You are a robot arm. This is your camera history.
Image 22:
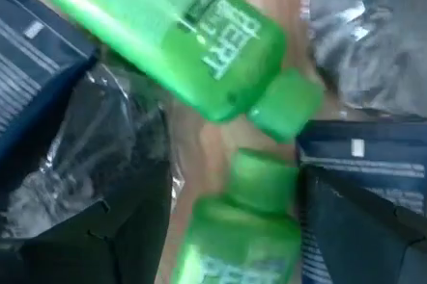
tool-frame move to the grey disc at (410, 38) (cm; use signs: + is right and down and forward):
(5.4, -4.8, 0.7)
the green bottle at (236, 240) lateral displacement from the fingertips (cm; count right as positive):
-0.2
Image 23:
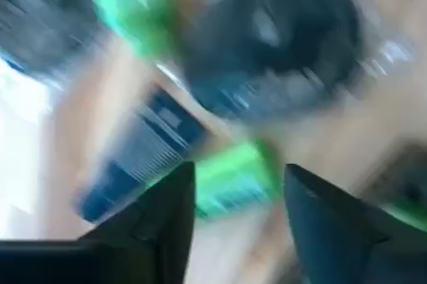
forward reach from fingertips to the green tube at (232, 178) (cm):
6.3
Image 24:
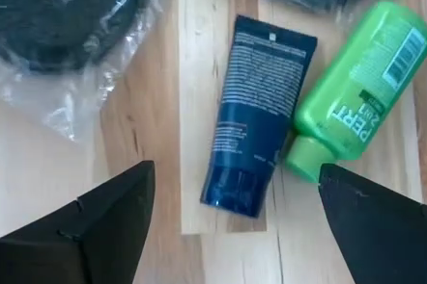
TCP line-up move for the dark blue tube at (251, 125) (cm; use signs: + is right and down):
(0.9, -0.8)
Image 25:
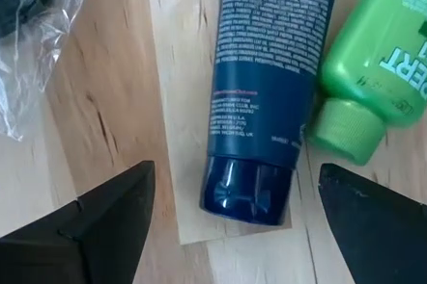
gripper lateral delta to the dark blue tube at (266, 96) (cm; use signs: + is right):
0.7
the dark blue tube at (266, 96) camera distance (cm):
9.5
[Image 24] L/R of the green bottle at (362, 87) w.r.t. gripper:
right
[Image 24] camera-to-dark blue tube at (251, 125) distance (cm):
14.1
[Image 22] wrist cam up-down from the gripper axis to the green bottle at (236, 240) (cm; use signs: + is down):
0.8
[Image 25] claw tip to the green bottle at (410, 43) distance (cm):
7.0
